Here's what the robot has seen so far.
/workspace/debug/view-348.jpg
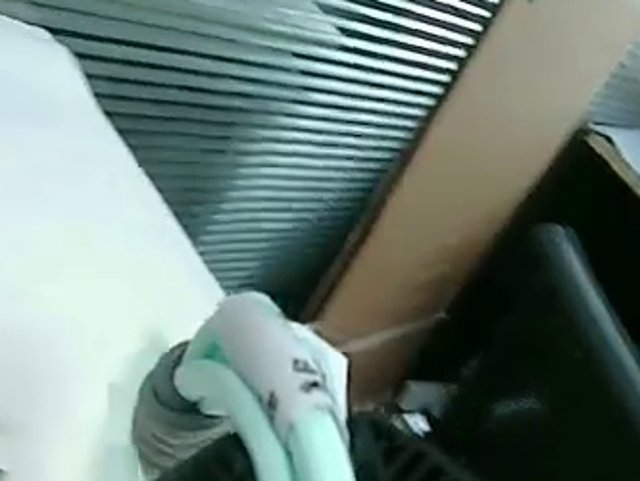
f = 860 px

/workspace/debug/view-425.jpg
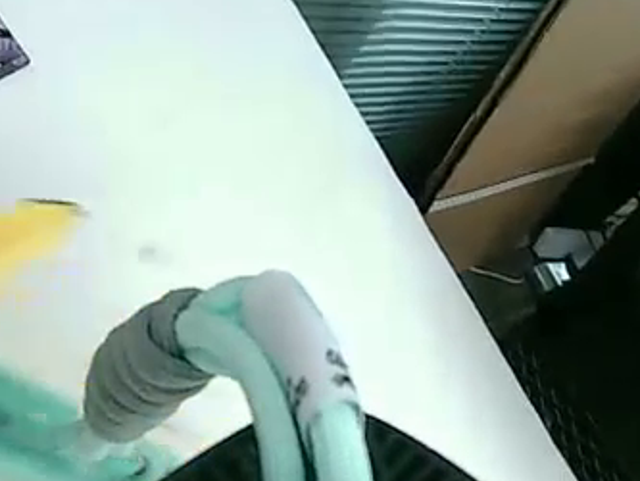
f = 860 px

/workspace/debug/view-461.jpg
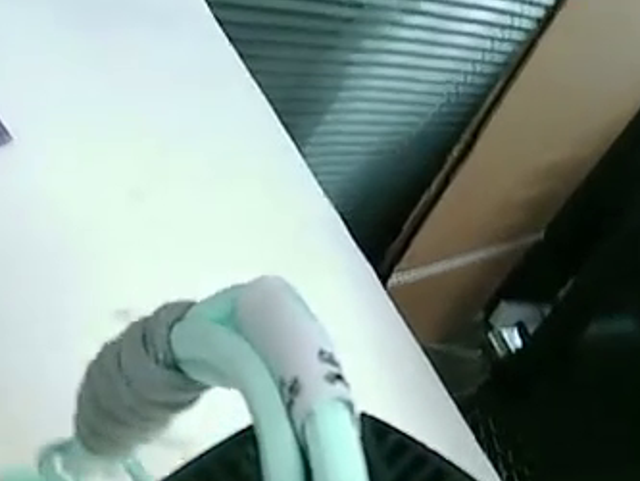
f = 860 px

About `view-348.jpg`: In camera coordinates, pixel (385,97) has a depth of 44.6 in.
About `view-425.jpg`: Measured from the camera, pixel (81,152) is 19.9 in away.
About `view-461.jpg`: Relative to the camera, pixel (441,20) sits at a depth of 42.5 in.
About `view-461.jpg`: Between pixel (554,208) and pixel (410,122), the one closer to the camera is pixel (410,122).
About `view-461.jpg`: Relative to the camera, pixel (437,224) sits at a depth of 50.0 in.
